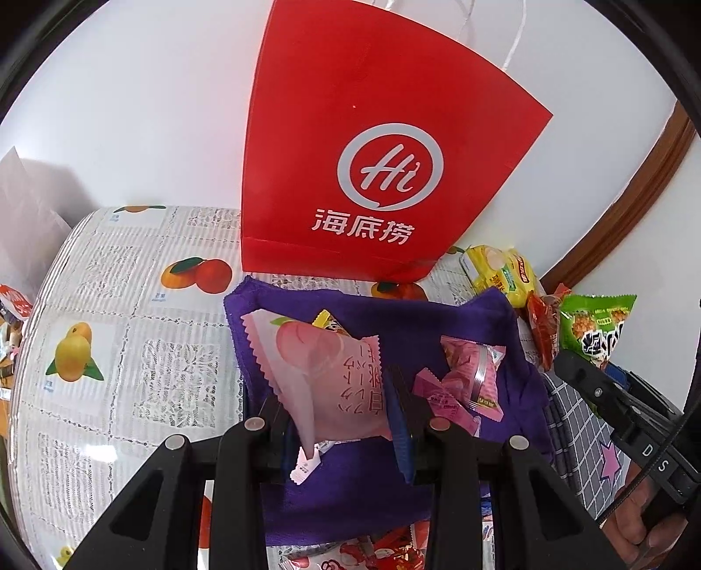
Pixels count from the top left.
Input: Please compute the straight-line distance between the point at (307, 236) and the point at (443, 343). Give it in centimeters.
Output: Roughly 19.1cm
Input: Relative to the camera, is the point at (289, 313) nearer than the point at (452, 319)? Return a boolean.
Output: True
Input: How much more distant from the viewpoint is the point at (443, 343) than the point at (307, 236), in centimeters?
Output: Roughly 5.0cm
Input: The point at (424, 242) and the point at (355, 118): which one is nearer to the camera?
Output: The point at (355, 118)
Input: Distance of the point at (243, 413) from the lens, in centimeters?
Output: Roughly 17.1cm
Input: The point at (289, 313) to the point at (243, 413), how far, in centimeters?
Output: Roughly 10.1cm
Input: Measure how far the point at (424, 242) and the point at (355, 118) are from each other. Give it in centimeters.
Output: Roughly 15.2cm
